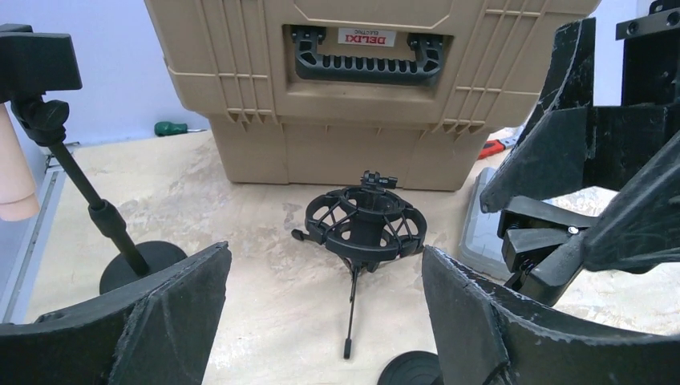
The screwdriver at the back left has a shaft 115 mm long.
Using depth, how far is the black shock mount at (365, 227) from point (61, 82)? Answer: 262 mm
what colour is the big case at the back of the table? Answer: tan
Point (191, 288) closer than point (271, 74)? Yes or no? Answer: Yes
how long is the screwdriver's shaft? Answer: 115 mm
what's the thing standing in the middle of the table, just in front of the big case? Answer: a black microphone shock mount
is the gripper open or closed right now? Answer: open
depth check: the black shock mount at (365, 227) vs point (22, 142), which is farther Answer: Point (22, 142)
